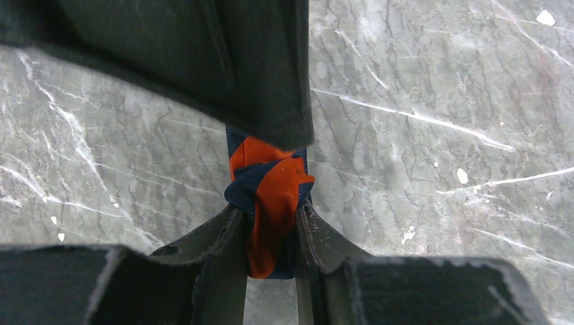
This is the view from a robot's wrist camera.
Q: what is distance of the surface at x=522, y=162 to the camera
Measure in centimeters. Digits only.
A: 15.9
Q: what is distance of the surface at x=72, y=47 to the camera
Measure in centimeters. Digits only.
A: 6.4
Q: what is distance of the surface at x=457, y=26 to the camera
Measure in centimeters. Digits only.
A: 17.0
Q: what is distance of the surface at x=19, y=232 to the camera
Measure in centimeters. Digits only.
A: 16.5
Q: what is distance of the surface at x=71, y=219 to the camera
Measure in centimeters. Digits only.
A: 16.5
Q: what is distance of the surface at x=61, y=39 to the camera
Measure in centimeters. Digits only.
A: 6.2
